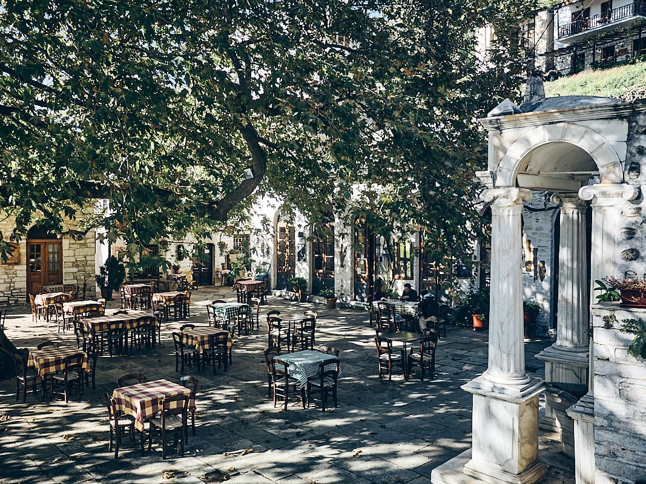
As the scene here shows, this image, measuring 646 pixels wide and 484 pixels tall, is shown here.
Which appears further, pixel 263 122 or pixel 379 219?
pixel 263 122

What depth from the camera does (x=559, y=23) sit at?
39.8m

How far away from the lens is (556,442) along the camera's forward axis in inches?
294

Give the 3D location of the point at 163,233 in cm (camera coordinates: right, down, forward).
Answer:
(-269, -15, 878)

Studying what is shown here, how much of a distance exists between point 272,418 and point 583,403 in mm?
5084

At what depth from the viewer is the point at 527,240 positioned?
16.7 meters

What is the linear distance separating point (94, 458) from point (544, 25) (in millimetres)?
43238

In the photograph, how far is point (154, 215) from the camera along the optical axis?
28.8ft

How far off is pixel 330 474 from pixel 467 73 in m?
9.67

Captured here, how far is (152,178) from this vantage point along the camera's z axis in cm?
1074

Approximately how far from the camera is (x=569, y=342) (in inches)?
330

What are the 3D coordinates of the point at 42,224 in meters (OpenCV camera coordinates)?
(-4.76, -0.30, 8.75)

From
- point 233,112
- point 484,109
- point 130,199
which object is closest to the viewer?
point 130,199

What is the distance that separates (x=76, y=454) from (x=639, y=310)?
743 cm

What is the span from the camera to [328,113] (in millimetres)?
9748

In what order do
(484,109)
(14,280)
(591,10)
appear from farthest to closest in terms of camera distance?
(591,10), (14,280), (484,109)

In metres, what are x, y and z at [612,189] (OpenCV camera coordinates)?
(3.05, -0.56, 5.60)

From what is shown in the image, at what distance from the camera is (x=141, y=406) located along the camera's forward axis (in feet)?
24.4

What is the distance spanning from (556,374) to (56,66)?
33.2ft

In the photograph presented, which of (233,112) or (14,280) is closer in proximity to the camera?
(233,112)

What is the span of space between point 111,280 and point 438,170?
17.9 metres

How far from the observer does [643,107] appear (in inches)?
216

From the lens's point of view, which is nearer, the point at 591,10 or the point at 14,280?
the point at 14,280
